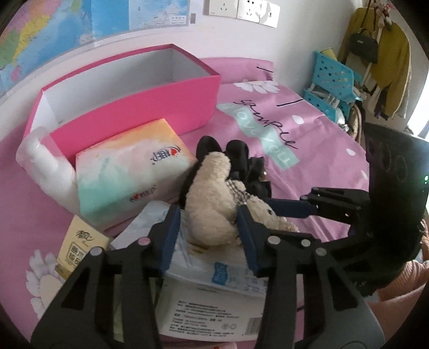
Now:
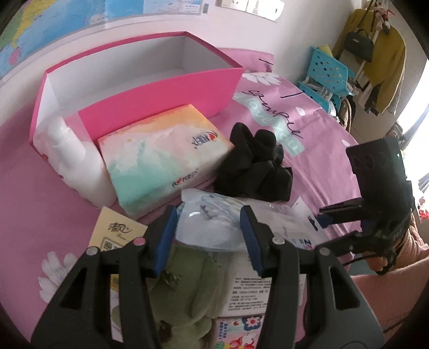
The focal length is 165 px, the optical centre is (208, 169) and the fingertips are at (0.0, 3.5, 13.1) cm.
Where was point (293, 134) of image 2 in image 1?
[287, 145]
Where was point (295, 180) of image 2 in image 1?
[280, 196]
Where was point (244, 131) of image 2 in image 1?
[211, 145]
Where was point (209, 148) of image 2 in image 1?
[167, 164]
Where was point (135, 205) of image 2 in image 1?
[96, 216]
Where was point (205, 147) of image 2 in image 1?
[163, 163]
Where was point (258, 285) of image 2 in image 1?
[209, 313]
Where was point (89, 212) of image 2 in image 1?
[64, 218]
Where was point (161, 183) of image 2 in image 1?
[116, 198]
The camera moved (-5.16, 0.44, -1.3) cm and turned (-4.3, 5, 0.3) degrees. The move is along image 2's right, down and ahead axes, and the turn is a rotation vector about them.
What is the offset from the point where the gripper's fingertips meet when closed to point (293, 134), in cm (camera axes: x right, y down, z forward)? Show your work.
In image 1: (287, 145)
Lens distortion: too large to triangulate
Depth: about 28.4 cm
Right of the camera: about 16.7 cm
Down from the camera: about -6.7 cm
Offset = (right, down, depth) - fingertips = (16.7, -6.7, 28.4) - (0.0, 3.5, 13.1) = (16.7, -10.2, 15.3) cm
Is that point where the fingertips would close? no
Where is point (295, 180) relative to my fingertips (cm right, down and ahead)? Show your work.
In image 1: (280, 196)
Lens distortion: too large to triangulate
Depth: about 22.4 cm
Right of the camera: about 13.3 cm
Down from the camera: about 1.7 cm
Offset = (right, down, depth) - fingertips = (13.3, 1.7, 22.4) - (0.0, 3.5, 13.1) = (13.3, -1.8, 9.3) cm
Is that point where the fingertips would close? no
